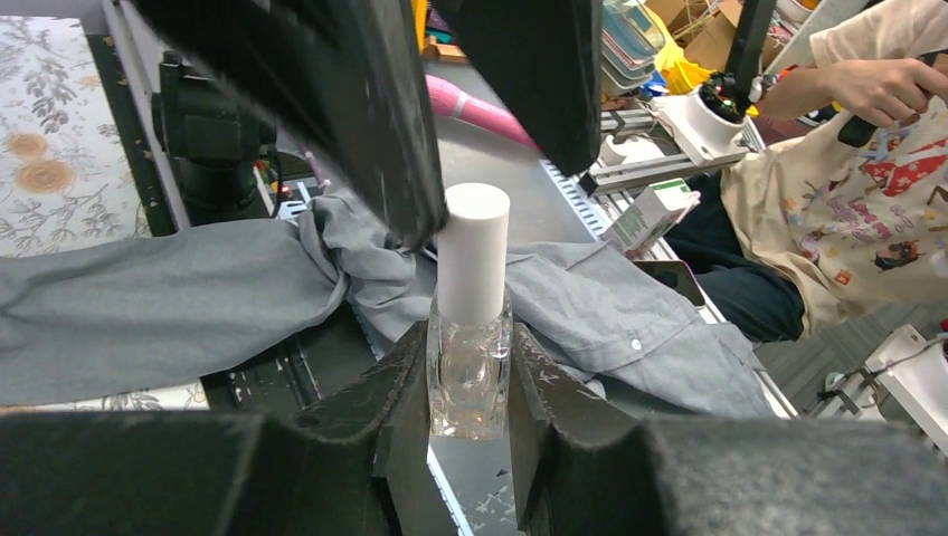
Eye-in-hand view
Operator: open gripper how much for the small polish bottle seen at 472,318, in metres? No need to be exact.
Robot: 0.02
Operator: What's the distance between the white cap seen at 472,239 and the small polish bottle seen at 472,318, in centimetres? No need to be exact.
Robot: 2
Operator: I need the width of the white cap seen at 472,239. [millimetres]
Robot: 15
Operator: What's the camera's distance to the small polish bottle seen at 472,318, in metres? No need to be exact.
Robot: 0.11
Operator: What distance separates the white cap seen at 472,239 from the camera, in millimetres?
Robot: 99
